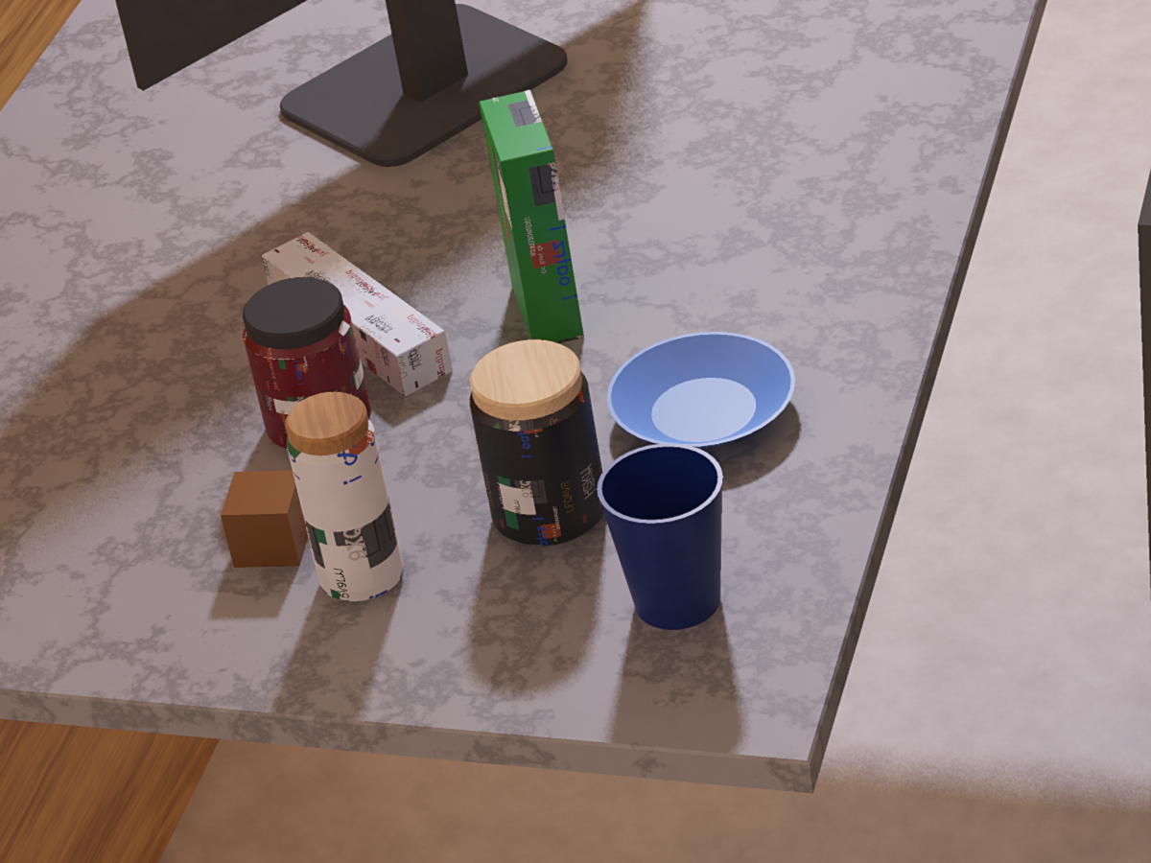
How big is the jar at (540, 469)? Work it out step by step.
Physical size ≈ 14.8 cm
Opposite edges: (520, 342), (553, 544)
Size in the image = √((553 − 520)² + (544 − 342)²) = 205 px
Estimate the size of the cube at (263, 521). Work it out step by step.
Physical size ≈ 6.9 cm
Opposite edges: (262, 471), (265, 566)
Size in the image = √((265 − 262)² + (566 − 471)²) = 95 px
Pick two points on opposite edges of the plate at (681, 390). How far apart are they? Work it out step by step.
Physical size ≈ 14.0 cm
Opposite edges: (608, 390), (793, 390)
Size in the image = 793 − 608 = 185 px
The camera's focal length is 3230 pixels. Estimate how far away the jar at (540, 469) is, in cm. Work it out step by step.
Depth = focal length × physical size / size in the image = 3230 × 14.8 / 205 = 233.2 cm
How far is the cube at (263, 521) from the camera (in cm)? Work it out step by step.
Depth = focal length × physical size / size in the image = 3230 × 6.9 / 95 = 234.6 cm
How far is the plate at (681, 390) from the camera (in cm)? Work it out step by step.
Depth = focal length × physical size / size in the image = 3230 × 14.0 / 185 = 244.4 cm
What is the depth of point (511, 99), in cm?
248.5
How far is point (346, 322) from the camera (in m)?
2.42
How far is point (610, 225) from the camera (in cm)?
264.5
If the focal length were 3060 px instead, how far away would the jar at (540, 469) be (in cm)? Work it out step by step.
Depth = focal length × physical size / size in the image = 3060 × 14.8 / 205 = 220.9 cm
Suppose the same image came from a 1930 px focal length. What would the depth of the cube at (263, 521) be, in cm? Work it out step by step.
Depth = focal length × physical size / size in the image = 1930 × 6.9 / 95 = 140.2 cm
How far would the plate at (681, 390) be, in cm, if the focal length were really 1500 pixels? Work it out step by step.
Depth = focal length × physical size / size in the image = 1500 × 14.0 / 185 = 113.5 cm
